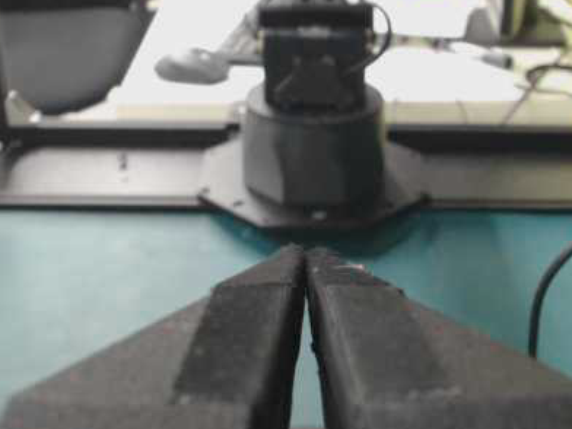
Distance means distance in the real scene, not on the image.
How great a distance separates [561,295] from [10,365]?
0.338 m

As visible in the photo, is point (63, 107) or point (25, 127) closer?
point (25, 127)

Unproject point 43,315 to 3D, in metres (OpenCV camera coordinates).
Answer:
(-0.145, 0.061, 0.570)

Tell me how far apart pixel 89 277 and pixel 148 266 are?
1.50 inches

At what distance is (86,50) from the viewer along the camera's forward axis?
181.7 centimetres

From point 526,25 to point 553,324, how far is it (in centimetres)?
74.3

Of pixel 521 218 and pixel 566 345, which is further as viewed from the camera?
pixel 521 218

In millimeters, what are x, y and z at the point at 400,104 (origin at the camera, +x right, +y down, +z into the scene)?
(120, -116, 997)

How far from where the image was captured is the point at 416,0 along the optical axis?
52.03 inches

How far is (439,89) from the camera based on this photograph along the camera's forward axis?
3.377 feet

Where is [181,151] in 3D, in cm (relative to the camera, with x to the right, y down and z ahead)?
(-8.6, -5.2, 79.1)

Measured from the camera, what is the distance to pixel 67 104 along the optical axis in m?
1.610

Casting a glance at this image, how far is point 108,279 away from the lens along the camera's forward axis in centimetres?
60.7

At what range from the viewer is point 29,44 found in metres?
1.831

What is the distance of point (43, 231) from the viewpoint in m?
0.656

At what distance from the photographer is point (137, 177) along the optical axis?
74.7 cm

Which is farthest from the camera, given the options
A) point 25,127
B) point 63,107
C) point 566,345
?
point 63,107

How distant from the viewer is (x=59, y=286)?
59.7 cm

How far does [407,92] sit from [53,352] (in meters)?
0.584

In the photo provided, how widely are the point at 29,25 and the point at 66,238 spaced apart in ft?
4.543

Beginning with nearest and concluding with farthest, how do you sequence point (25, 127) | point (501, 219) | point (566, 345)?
point (566, 345)
point (501, 219)
point (25, 127)

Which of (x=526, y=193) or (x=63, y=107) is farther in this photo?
(x=63, y=107)

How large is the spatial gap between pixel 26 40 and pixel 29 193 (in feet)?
3.998
